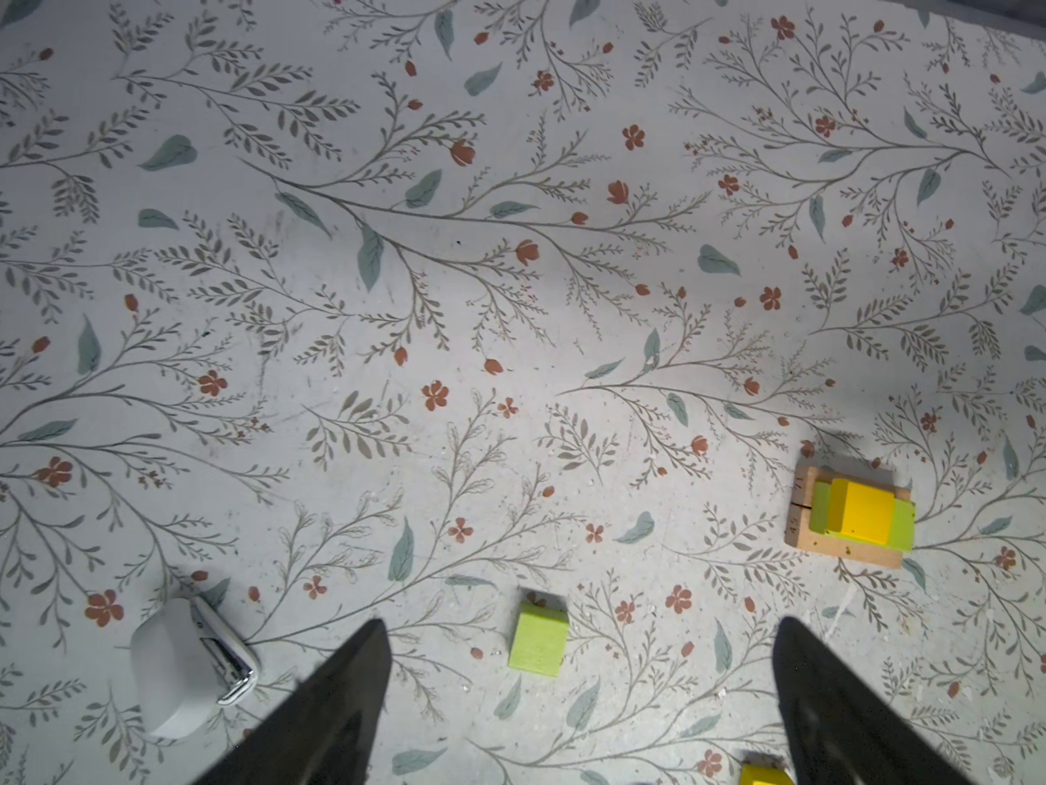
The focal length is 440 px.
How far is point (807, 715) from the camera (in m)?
0.081
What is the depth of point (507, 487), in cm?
27.8
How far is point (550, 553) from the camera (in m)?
0.278
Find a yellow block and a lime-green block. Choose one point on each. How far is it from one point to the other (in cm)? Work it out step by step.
Yellow block: at (861, 505), depth ≈ 26.0 cm
Lime-green block: at (542, 628), depth ≈ 25.9 cm
Difference across the image ≈ 19.9 cm
Depth difference = 26.0 - 25.9 = 0.1 cm
Total distance = sqrt(difference across the image^2 + depth difference^2) = sqrt(19.9^2 + 0.1^2) = 19.9 cm
